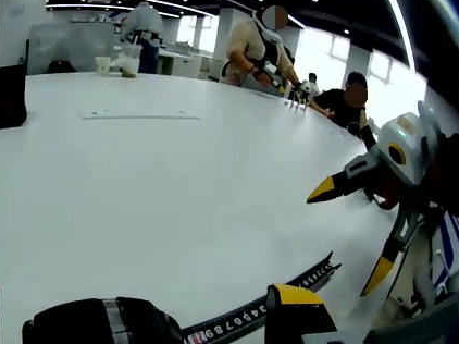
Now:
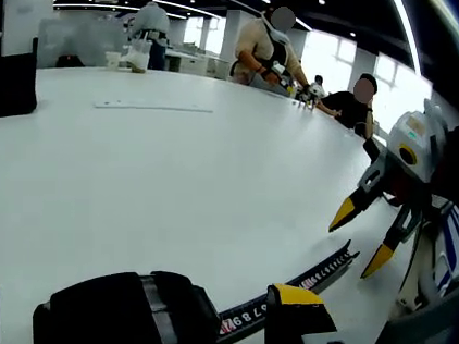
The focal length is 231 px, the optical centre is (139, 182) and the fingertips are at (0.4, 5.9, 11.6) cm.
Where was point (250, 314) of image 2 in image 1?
[241, 318]
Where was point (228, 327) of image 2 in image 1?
[201, 338]
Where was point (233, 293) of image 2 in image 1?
[217, 301]
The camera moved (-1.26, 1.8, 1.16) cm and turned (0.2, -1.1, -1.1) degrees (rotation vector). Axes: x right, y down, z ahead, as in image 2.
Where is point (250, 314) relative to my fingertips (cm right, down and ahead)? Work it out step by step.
In image 1: (241, 318)
Lens distortion: too large to triangulate
Estimated depth ≈ 14.1 cm
Right of the camera ≈ 8.5 cm
Down from the camera ≈ 10.1 cm
Offset = (right, down, depth) - fingertips = (8.5, 10.1, 14.1) - (0.4, 5.9, 11.6) = (8.1, 4.2, 2.5) cm
Would the fingertips close on that exact spot? no
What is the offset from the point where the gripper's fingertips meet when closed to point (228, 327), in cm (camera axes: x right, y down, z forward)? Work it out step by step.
In image 1: (201, 338)
Lens distortion: too large to triangulate
Estimated depth ≈ 13.2 cm
Right of the camera ≈ 6.4 cm
Down from the camera ≈ 10.3 cm
Offset = (right, down, depth) - fingertips = (6.4, 10.3, 13.2) - (0.4, 5.9, 11.6) = (6.0, 4.4, 1.6) cm
Would the fingertips close on that exact spot? no
